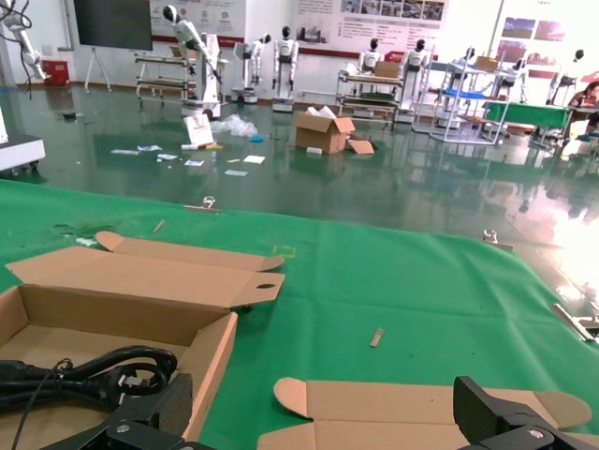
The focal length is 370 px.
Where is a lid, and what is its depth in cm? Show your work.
Location: (163, 250)
Opposite edges: (97, 240), (278, 266)
Size in the image = √((278 - 97)² + (266 - 240)²) = 183 px
Real size ≈ 28.9 cm
Distance from the camera = focal length × real size / size in the image = 370 × 28.9 / 183 = 58.4 cm
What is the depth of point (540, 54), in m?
5.00
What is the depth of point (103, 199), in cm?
74.3
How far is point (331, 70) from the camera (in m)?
5.67
